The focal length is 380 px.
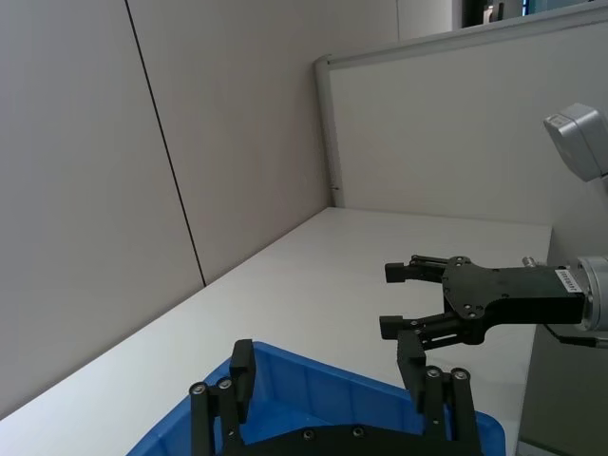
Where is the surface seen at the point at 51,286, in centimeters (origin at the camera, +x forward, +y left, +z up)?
(45.3, 31.0, -7.8)

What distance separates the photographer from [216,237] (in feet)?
2.191

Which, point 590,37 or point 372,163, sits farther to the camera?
point 372,163

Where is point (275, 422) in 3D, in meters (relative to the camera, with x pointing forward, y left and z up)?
(0.366, 0.029, -0.197)

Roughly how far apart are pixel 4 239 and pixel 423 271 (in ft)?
1.468

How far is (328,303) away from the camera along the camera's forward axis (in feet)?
1.834

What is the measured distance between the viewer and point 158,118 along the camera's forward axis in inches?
21.85

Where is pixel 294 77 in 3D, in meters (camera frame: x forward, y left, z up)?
(0.801, 0.022, 0.311)

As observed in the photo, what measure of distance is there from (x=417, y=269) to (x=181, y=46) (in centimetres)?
48.9

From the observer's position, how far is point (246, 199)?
72.2cm

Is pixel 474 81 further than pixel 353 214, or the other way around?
pixel 353 214

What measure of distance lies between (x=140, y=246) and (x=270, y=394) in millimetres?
298

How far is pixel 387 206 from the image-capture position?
85.4 cm

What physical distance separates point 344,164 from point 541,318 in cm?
64.8

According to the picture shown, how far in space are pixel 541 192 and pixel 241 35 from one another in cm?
60.8

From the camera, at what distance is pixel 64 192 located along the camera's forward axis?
456 mm

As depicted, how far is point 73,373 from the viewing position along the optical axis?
483 mm

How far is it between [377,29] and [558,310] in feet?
3.401

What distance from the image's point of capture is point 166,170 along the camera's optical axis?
573 millimetres

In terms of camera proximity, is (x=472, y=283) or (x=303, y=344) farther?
(x=303, y=344)

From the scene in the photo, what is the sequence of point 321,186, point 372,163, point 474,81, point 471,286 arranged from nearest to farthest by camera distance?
point 471,286 → point 474,81 → point 372,163 → point 321,186

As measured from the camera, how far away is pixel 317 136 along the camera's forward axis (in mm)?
894

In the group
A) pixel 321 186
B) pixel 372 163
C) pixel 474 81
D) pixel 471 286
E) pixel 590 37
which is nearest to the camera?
pixel 471 286
